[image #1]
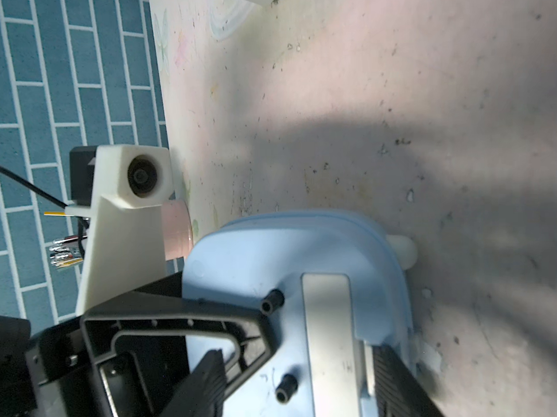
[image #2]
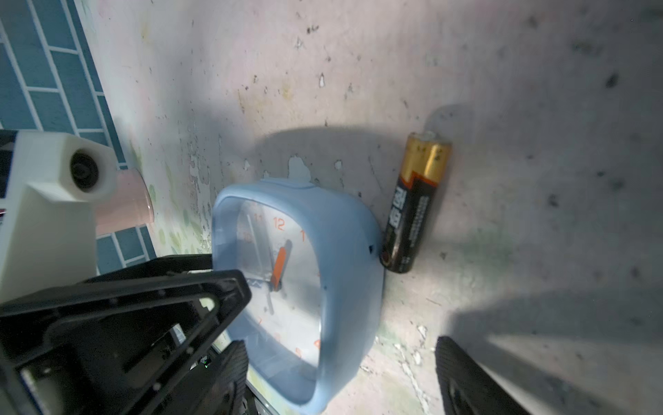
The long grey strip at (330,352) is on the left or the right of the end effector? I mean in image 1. right
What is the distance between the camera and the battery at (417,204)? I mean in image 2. around 8.2 cm
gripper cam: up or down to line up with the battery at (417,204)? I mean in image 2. up
